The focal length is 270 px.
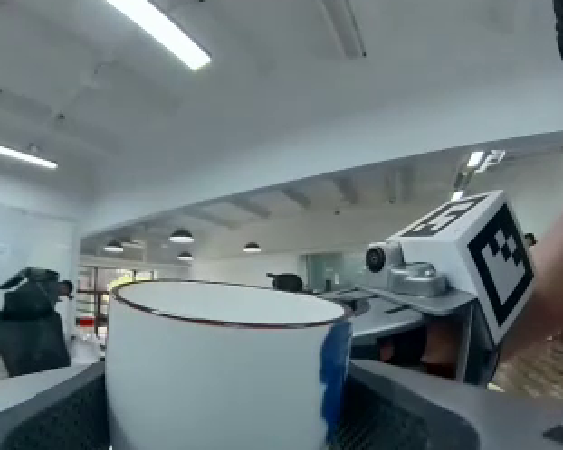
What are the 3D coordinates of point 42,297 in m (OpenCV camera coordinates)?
(-1.482, 0.463, 1.286)

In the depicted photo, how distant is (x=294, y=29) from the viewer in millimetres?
2747

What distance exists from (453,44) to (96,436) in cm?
359.9

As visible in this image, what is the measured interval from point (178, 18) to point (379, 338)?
11.136ft

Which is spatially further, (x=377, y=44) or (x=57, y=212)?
(x=57, y=212)

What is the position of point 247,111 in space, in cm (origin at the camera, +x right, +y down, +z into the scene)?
(-40.4, -145.5, 332.1)

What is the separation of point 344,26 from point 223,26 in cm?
128.4

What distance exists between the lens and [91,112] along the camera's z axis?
11.432 feet

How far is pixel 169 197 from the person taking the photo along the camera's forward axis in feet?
12.071

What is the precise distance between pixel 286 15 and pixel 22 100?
4.042m

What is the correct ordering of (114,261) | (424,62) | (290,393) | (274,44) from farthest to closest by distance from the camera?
(114,261) → (274,44) → (424,62) → (290,393)

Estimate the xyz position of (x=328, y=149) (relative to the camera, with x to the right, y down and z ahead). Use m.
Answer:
(0.496, -0.782, 2.815)

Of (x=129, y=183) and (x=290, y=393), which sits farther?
(x=129, y=183)

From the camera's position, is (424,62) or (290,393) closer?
(290,393)

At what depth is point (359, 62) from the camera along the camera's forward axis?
2.822 m

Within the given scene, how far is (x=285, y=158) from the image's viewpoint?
300.7 centimetres

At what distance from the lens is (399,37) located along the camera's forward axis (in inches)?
104.91

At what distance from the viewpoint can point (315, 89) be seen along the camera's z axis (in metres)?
2.978

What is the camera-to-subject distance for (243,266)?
557.0 cm

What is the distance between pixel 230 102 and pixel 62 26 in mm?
2286

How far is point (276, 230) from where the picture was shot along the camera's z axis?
5684 millimetres

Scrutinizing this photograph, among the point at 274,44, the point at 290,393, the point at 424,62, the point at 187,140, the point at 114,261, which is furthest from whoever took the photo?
the point at 114,261

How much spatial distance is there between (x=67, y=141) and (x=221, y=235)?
3.640m
